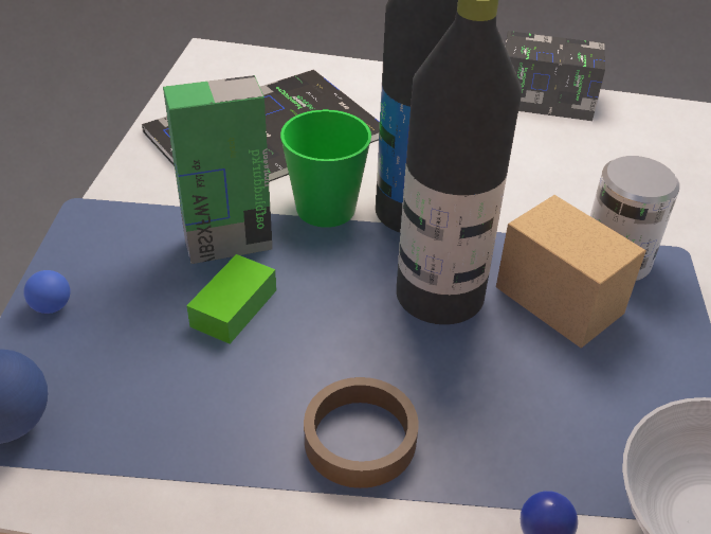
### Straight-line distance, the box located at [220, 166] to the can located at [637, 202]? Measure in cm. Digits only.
38.7

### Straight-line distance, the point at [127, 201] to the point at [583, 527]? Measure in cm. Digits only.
57.3

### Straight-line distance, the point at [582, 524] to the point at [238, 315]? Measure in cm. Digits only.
34.5

